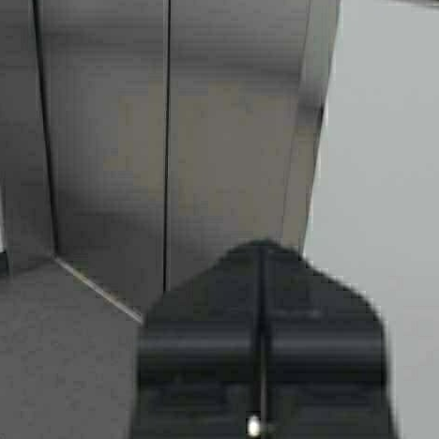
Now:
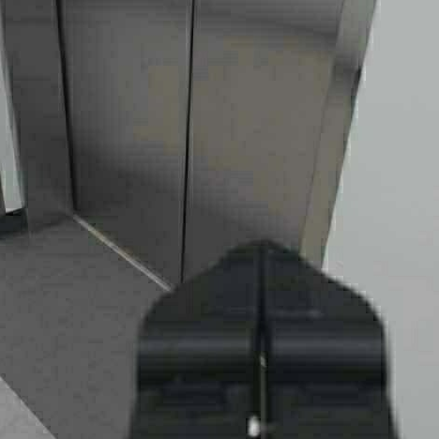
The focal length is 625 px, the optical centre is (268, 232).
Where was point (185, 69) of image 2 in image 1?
[161, 113]
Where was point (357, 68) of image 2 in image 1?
[320, 105]
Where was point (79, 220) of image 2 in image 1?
[62, 264]
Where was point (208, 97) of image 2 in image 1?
[185, 138]
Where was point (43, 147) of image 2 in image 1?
[25, 192]
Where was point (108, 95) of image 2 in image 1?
[88, 139]
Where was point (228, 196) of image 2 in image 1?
[206, 234]
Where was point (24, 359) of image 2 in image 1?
[6, 403]
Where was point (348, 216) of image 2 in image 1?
[318, 245]
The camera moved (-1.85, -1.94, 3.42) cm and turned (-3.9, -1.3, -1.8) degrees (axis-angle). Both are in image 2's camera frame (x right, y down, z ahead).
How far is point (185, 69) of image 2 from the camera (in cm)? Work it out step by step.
Same point in image 1: (161, 113)
Lens distortion: small
Corrected for the turn = (161, 113) rotated by (3.9, 1.3, 1.8) degrees = (178, 66)
Shift in x = 178 - 185 = -7 px, too small to triangulate
Depth ≈ 142.6 cm
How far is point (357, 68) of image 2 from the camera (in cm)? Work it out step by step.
Same point in image 1: (320, 105)
Lens distortion: small
Corrected for the turn = (320, 105) rotated by (3.9, 1.3, 1.8) degrees = (340, 62)
Shift in x = 340 - 357 = -17 px
Pixels from centre = 340 - 268 = 72 px
Depth = (focal length · move right - pixels from centre · move ahead) / shift = (625 · (-1.85) - 72 · 3.42) / (-17) = (-1156.25 - 246.24) / (-17) = -1402.49 / (-17) = 82.5 cm
